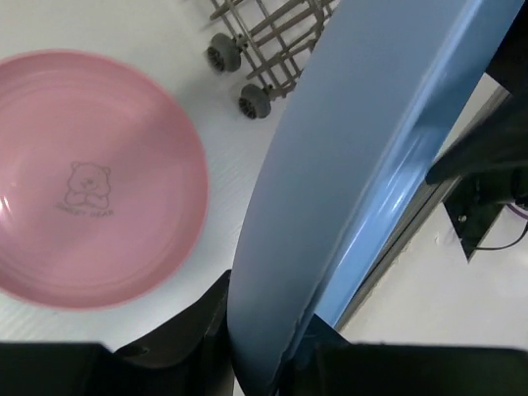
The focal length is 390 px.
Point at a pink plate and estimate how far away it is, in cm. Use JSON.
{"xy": [75, 176], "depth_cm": 31.8}
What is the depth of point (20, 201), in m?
0.299
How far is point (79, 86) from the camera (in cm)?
31.2
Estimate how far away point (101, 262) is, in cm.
32.8
